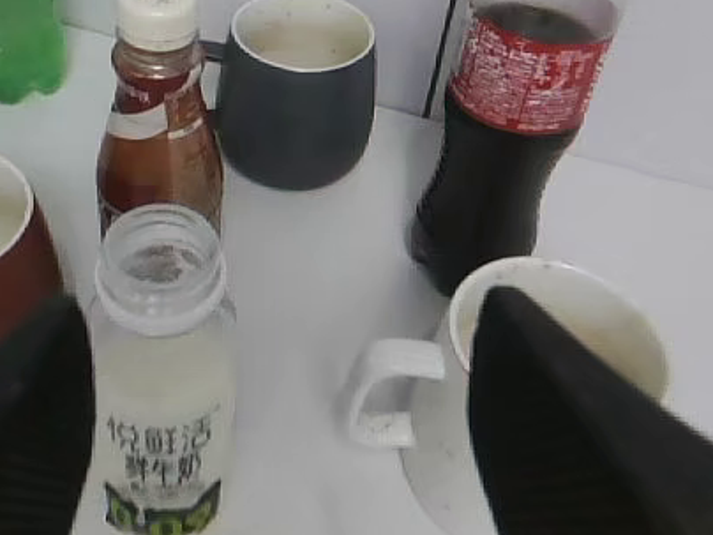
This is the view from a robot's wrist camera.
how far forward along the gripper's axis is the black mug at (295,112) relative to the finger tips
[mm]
310

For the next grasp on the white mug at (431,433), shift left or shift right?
right

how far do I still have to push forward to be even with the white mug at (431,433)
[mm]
158

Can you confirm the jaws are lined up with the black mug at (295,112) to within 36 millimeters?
no

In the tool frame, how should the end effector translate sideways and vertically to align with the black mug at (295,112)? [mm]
9 right, 74 down

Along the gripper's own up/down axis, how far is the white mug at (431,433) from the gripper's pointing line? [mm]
149 down

